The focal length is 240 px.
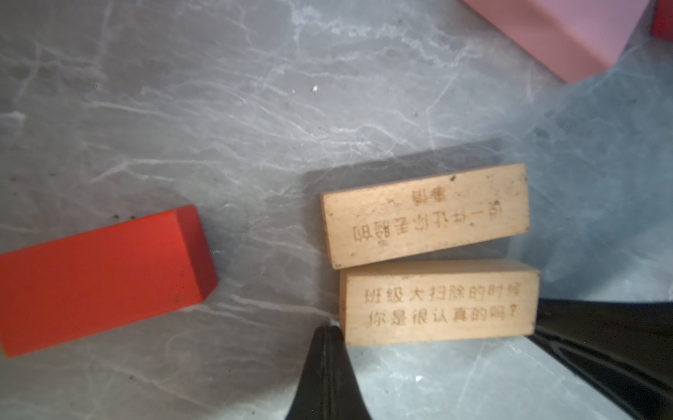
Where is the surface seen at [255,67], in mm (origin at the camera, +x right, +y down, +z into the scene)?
(-26, -47, 85)

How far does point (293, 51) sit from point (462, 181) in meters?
0.075

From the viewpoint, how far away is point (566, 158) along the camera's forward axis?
0.103m

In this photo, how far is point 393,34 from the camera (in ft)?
0.293

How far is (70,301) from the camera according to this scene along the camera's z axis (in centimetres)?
7.2

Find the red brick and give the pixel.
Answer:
[98,280]

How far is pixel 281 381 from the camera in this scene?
0.098m

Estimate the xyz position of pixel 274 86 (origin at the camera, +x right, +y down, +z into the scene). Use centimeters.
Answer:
(-2.0, -4.1, 8.7)

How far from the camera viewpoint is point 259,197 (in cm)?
9.0

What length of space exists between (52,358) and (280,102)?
123 mm

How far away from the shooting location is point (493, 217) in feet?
0.281

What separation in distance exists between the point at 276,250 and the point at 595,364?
0.123 meters

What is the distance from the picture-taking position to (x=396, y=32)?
0.090 metres

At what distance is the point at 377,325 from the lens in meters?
0.085

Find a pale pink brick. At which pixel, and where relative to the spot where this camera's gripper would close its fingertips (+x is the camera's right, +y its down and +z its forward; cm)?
(568, 32), offset (8.5, -10.8, -1.2)

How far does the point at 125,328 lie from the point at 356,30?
5.36 inches

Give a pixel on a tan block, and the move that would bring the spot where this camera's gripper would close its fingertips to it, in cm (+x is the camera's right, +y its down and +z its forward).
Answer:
[438, 303], offset (4.1, -1.7, -0.8)
